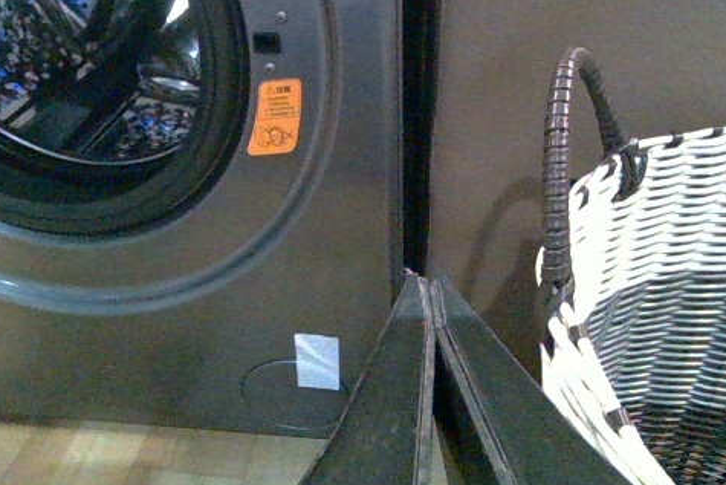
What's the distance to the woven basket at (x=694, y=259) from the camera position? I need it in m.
Close to 0.451 m.
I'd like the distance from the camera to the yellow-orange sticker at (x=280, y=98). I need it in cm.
It's about 44.7 cm away.
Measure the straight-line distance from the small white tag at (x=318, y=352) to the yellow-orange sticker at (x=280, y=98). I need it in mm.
I get 267 mm.
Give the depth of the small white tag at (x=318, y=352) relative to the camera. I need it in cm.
Roughly 58.0 cm from the viewpoint.
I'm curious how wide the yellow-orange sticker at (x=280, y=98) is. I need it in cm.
Roughly 3.2 cm.
